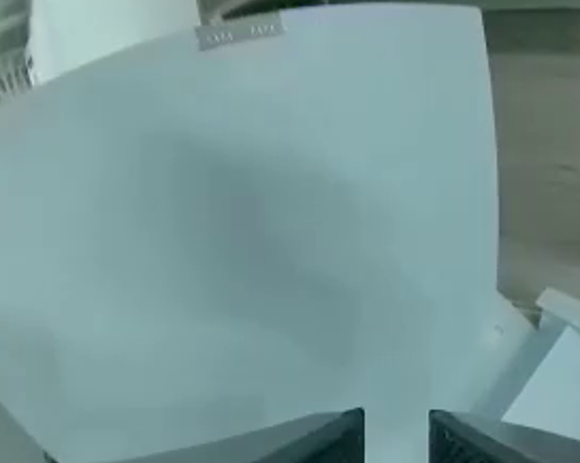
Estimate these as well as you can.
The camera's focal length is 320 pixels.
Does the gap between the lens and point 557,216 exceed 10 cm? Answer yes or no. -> Yes.
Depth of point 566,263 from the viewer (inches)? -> 11.2 in.
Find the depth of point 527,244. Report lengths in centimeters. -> 33.7 cm.
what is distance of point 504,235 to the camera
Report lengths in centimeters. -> 36.7 cm.
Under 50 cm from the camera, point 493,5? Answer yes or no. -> Yes.
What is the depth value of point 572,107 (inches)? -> 9.4 in.
